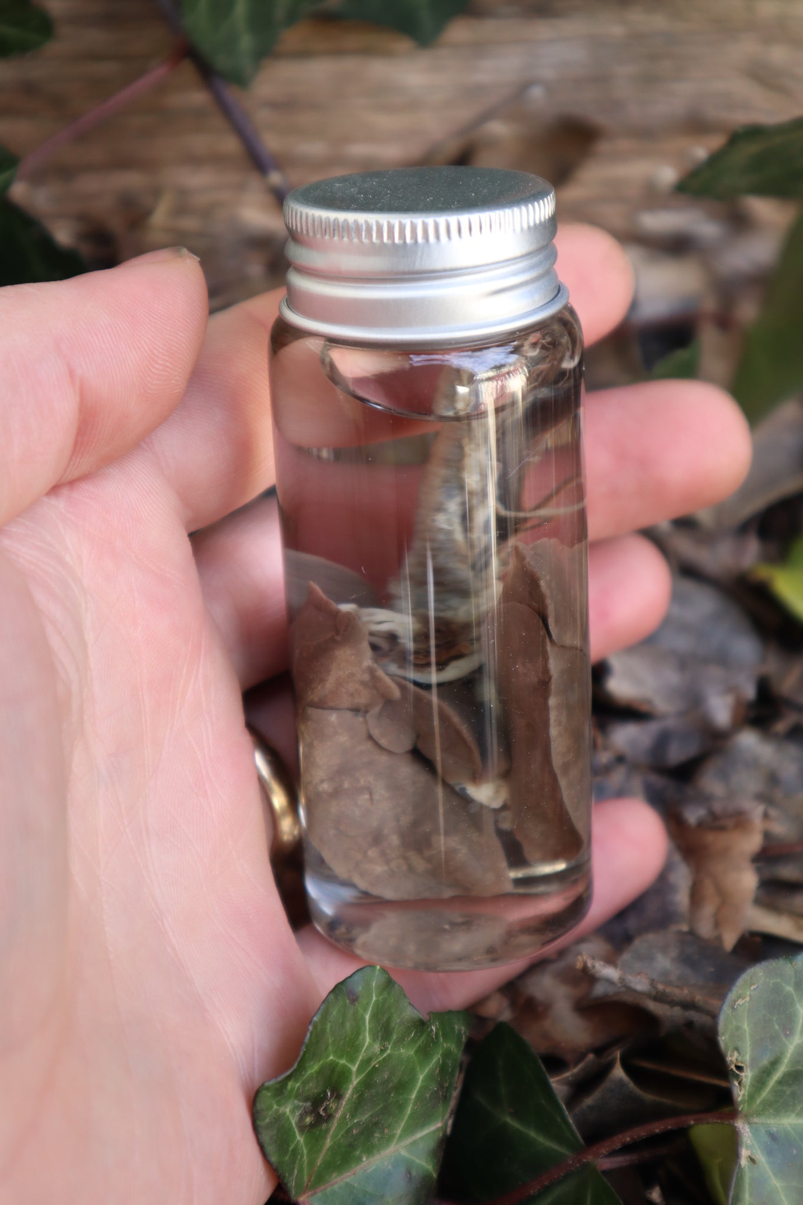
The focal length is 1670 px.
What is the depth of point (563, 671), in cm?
18.2
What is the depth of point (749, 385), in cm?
24.6
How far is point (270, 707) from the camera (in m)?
0.216
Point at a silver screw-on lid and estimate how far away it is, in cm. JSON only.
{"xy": [422, 255], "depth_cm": 16.0}
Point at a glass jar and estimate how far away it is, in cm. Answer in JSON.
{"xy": [433, 565], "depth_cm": 17.2}
